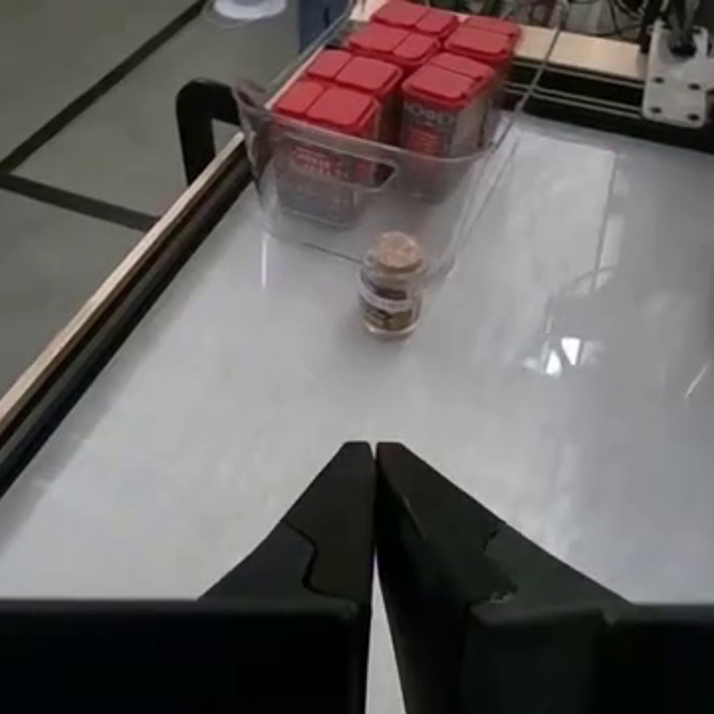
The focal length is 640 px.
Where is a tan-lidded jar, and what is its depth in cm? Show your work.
Pixel: (391, 274)
Edges: (387, 336), (396, 233)
Apparent size = √((396 - 387)² + (336 - 233)²) = 103 px
Actual size ≈ 6.5 cm
Distance from the camera = focal length × actual size / apparent size = 640 × 6.5 / 103 = 40.4 cm
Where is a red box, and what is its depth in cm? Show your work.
Pixel: (383, 42)
Edges: (353, 35), (432, 56)
Apparent size = √((432 - 353)² + (56 - 35)²) = 82 px
Actual size ≈ 6.5 cm
Distance from the camera = focal length × actual size / apparent size = 640 × 6.5 / 82 = 50.7 cm
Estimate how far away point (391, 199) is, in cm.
41.1
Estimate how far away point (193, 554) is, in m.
0.327
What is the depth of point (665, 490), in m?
0.347
